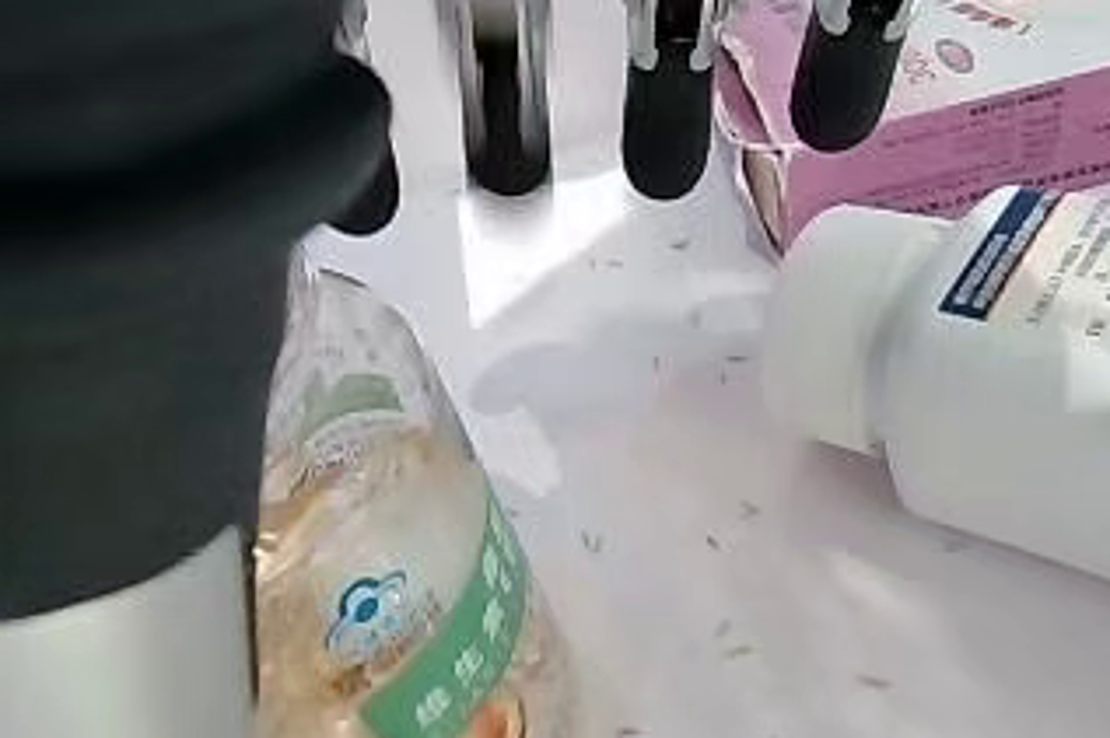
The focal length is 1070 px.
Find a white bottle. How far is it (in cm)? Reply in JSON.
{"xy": [1087, 379], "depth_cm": 12.8}
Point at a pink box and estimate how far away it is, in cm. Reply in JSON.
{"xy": [1108, 36], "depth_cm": 20.1}
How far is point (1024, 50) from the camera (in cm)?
20.3
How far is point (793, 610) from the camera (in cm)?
15.4
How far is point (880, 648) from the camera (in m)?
0.15
